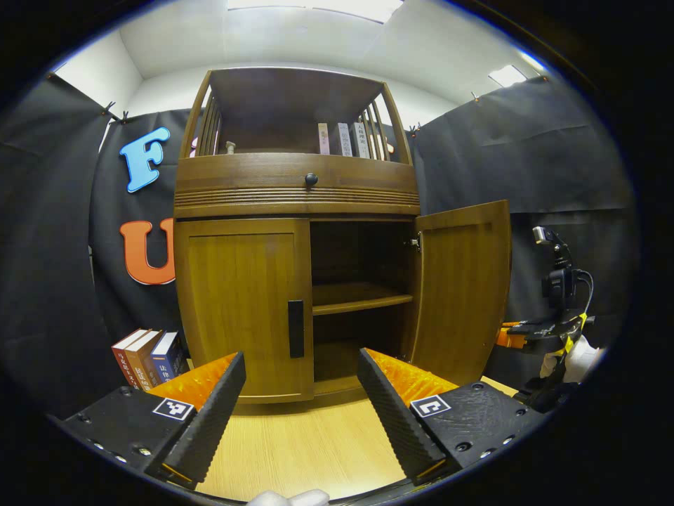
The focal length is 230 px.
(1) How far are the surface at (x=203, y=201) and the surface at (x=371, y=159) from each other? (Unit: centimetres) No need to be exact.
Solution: ~37 centimetres
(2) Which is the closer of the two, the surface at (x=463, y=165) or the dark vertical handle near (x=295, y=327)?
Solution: the dark vertical handle near (x=295, y=327)
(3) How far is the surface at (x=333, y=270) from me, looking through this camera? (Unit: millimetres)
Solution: ~799 millimetres
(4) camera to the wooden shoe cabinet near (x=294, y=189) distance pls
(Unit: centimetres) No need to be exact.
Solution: ~41 centimetres
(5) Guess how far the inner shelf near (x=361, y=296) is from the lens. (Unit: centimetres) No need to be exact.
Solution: ~55 centimetres
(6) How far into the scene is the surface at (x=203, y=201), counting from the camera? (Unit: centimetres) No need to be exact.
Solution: ~35 centimetres
